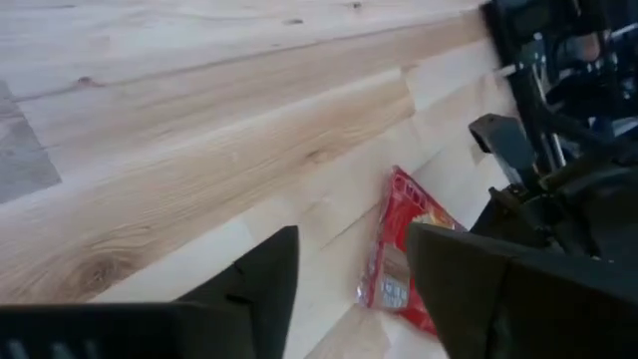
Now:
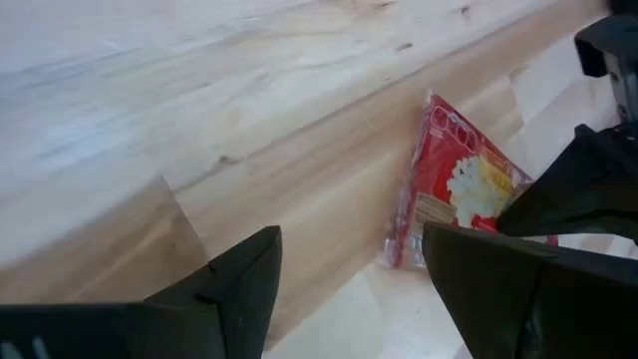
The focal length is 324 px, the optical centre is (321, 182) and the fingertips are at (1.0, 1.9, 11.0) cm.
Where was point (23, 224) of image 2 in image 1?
out of view
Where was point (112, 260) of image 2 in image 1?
out of view
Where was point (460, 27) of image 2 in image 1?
[350, 18]
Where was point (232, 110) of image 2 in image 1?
[100, 37]
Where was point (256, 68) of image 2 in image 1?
[132, 4]
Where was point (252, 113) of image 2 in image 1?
[124, 44]
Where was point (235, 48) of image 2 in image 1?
out of view
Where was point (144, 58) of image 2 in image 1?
out of view
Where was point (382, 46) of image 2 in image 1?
[271, 16]
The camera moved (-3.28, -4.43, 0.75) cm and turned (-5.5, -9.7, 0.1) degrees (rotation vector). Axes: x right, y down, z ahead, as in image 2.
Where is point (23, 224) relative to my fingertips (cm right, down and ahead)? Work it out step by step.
In image 1: out of view, so can't triangulate
Estimated depth ≈ 9.6 cm
Right of the camera ≈ -9.0 cm
Down from the camera ≈ 1.3 cm
From the fingertips = (right, down, depth) - fingertips = (-9.0, 1.3, 9.6) - (1.0, 1.9, 11.0) = (-10.0, -0.6, -1.4) cm
Would the fingertips close on that exact spot? no
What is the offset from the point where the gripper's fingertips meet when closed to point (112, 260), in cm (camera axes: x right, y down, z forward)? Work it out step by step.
In image 1: out of view, so can't triangulate
Estimated depth ≈ 10.7 cm
Right of the camera = (x - centre x) · depth / focal length = (112 - 321) · 10.7 / 324 = -6.9 cm
Down from the camera = (y - centre y) · depth / focal length = (260 - 182) · 10.7 / 324 = 2.6 cm
From the fingertips = (right, down, depth) - fingertips = (-6.9, 2.6, 10.7) - (1.0, 1.9, 11.0) = (-7.9, 0.7, -0.3) cm
Would the fingertips close on that exact spot? no
